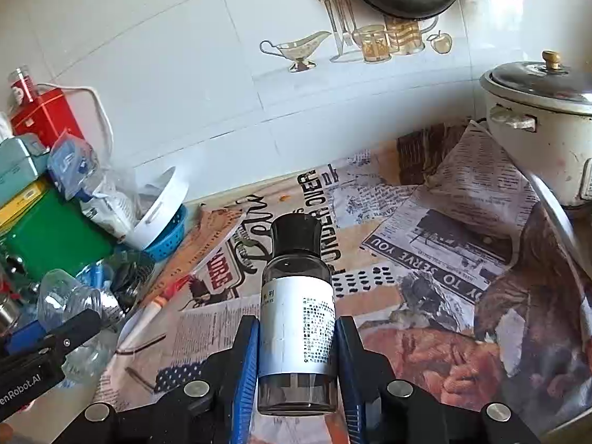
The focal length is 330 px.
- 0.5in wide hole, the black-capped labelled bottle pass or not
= Nope
